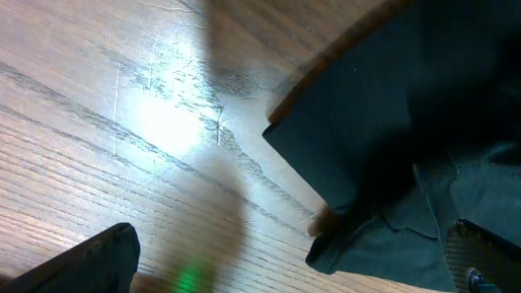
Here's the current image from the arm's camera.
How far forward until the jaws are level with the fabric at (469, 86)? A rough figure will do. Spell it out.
Nine centimetres.

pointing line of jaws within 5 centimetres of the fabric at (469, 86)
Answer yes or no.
No.

